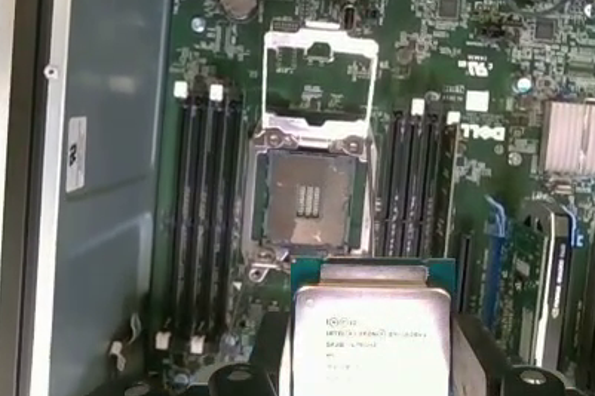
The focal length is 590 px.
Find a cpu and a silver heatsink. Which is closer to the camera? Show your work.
Cpu: pixel (371, 359), depth ≈ 15.5 cm
Silver heatsink: pixel (582, 141), depth ≈ 34.0 cm
Compare the depths: 15.5 < 34.0
Closer: cpu
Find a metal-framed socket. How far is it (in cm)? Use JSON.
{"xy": [313, 198], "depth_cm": 34.8}
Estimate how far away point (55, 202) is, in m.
0.20
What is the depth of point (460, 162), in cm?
34.9
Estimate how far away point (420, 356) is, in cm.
15.5
